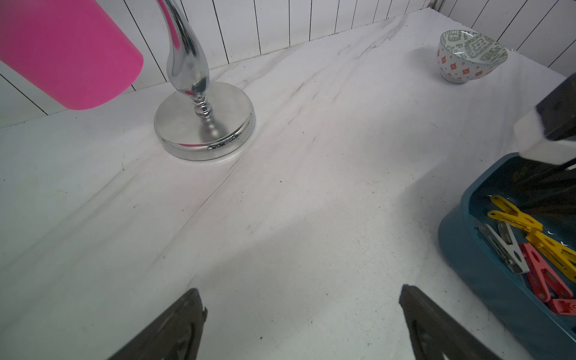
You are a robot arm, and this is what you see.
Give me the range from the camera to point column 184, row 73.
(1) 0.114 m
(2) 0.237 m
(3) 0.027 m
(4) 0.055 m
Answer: 2
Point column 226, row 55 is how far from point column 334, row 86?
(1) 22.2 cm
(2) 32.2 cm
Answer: 1
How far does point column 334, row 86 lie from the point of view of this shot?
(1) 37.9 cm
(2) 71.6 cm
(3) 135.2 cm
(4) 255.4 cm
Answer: 1
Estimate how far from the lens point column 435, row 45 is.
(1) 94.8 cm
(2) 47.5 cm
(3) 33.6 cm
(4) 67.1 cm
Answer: 2
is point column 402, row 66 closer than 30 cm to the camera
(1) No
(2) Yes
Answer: 1
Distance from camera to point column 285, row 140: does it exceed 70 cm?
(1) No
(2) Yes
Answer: 1
